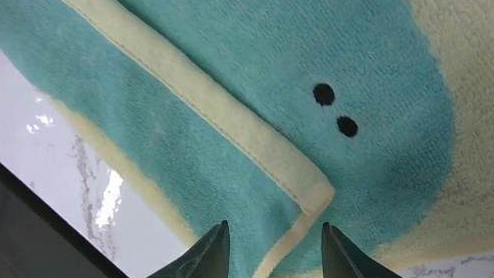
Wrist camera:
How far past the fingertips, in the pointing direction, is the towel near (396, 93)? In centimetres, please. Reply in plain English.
Looking down the gripper's axis, the fingertips are behind the towel near (396, 93) by 2.3 cm.
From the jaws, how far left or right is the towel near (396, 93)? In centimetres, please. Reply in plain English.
Taken left-right from the claw, the towel near (396, 93) is located 4.0 cm to the right.
